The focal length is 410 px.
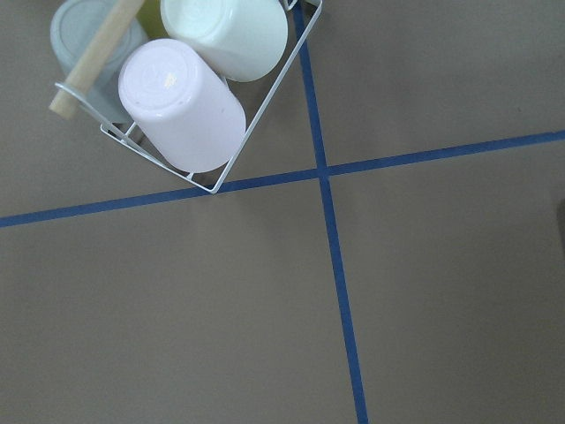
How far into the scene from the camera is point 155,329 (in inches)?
15.82

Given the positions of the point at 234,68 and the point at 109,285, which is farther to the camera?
the point at 109,285

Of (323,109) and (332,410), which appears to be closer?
(332,410)

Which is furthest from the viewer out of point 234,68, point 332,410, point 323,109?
point 323,109

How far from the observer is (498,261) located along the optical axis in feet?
1.309

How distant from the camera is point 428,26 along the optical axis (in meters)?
0.428

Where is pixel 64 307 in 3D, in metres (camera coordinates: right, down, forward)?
(-0.217, 0.093, 0.407)

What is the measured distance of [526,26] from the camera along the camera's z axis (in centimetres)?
42.4

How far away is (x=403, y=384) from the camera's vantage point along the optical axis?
1.277 feet

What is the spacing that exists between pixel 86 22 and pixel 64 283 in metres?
0.257

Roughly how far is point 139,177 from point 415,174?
278 millimetres

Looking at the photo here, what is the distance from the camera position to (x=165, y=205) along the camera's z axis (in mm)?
415

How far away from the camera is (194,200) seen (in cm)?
41.5

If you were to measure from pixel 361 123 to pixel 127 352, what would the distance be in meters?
0.325

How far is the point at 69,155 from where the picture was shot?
0.424 metres

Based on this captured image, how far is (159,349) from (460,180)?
0.340 m

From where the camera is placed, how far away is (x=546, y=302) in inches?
15.48

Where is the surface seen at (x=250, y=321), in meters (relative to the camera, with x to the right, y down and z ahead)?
(-0.032, 0.104, 0.400)

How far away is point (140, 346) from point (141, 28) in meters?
0.286

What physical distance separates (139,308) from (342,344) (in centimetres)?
20.2

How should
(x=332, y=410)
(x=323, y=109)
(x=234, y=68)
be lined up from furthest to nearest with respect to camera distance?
(x=323, y=109)
(x=332, y=410)
(x=234, y=68)

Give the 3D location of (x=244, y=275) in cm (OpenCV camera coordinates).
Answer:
(-3.8, 6.0, 40.5)

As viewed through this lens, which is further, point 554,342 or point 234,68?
point 554,342
